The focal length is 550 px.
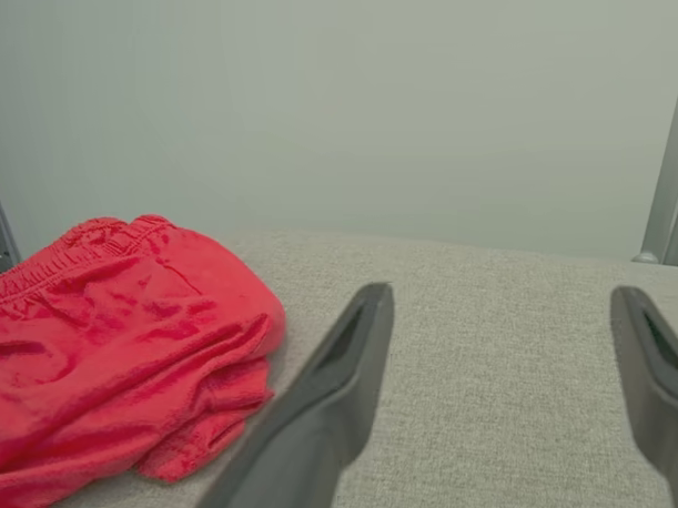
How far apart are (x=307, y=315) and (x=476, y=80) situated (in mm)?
430

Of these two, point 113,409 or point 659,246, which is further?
point 659,246

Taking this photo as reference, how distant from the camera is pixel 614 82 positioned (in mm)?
594

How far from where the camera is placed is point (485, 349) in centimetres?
30.1

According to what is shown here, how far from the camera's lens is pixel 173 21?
741 millimetres

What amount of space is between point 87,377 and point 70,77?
67.7cm

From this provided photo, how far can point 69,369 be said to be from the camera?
290 mm

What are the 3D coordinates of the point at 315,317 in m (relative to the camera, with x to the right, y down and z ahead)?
(-0.012, 0.039, 0.346)

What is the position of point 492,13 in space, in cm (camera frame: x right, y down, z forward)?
(17.4, -27.8, 61.0)

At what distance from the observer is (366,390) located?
86 millimetres

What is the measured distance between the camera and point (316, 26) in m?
0.685

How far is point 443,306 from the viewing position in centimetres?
34.6

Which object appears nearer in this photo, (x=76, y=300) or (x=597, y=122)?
(x=76, y=300)

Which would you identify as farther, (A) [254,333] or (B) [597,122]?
(B) [597,122]

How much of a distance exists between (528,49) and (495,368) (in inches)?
18.43

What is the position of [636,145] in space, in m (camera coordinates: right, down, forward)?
(0.367, -0.138, 0.616)

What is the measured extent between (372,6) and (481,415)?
1.778 feet

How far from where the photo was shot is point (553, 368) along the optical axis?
28.0cm

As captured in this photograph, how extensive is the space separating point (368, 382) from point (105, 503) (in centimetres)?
20.3

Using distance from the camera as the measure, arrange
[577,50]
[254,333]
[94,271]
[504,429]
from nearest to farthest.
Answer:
[504,429]
[254,333]
[94,271]
[577,50]

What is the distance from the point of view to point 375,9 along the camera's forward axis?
653 millimetres

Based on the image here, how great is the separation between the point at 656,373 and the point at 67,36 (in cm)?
87.1

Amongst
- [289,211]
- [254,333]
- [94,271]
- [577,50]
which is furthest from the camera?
[289,211]
